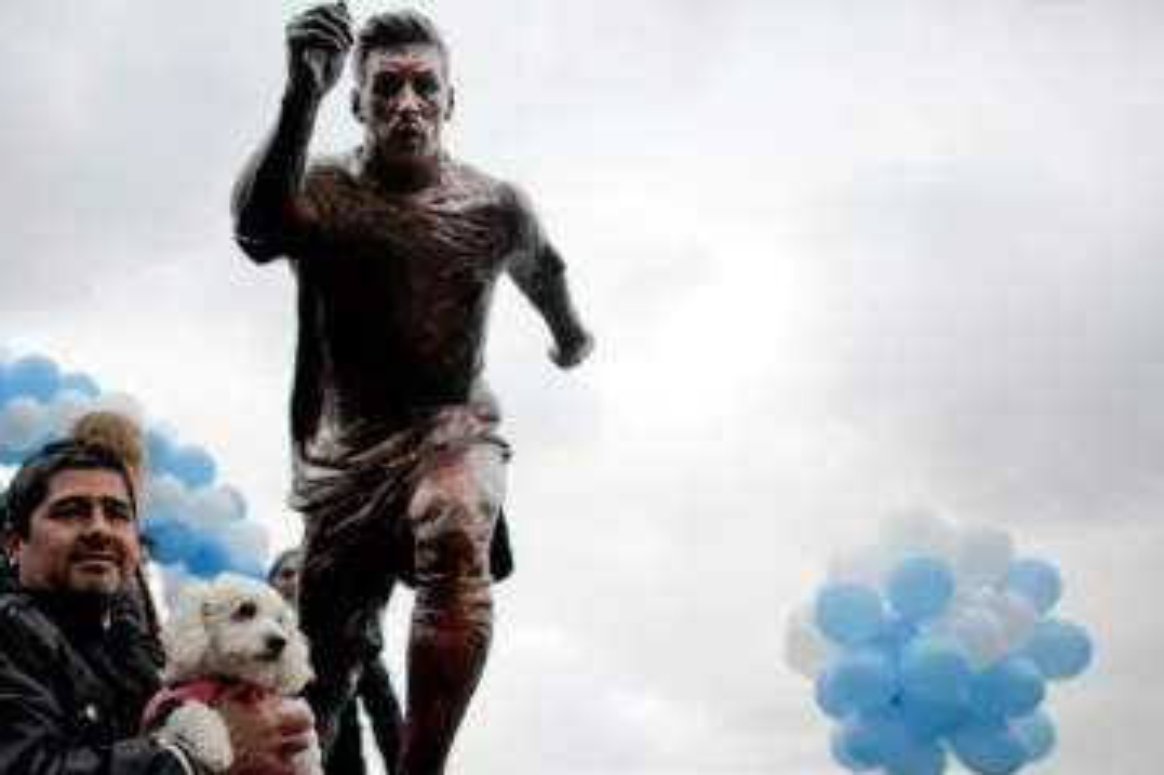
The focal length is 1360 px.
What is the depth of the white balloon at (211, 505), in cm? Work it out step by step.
Edges: (185, 507), (237, 507)
Actual span: about 27.4 cm
Apparent span = 237 - 185 = 52 px
Distance = focal length * actual span / apparent span = 1360 * 27.4 / 52 = 716.6 cm
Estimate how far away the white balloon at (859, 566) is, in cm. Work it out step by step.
Edges: (828, 565), (885, 565)
Actual span: about 30.4 cm
Apparent span = 885 - 828 = 57 px
Distance = focal length * actual span / apparent span = 1360 * 30.4 / 57 = 725.3 cm
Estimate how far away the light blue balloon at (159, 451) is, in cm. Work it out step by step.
Edges: (151, 429), (157, 473)
Actual span: about 23.9 cm
Apparent span = sqrt((157 - 151)^2 + (473 - 429)^2) = 44 px
Distance = focal length * actual span / apparent span = 1360 * 23.9 / 44 = 738.7 cm
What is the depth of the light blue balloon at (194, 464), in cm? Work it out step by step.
Edges: (166, 466), (215, 466)
Actual span: about 26.8 cm
Apparent span = 215 - 166 = 49 px
Distance = focal length * actual span / apparent span = 1360 * 26.8 / 49 = 743.8 cm
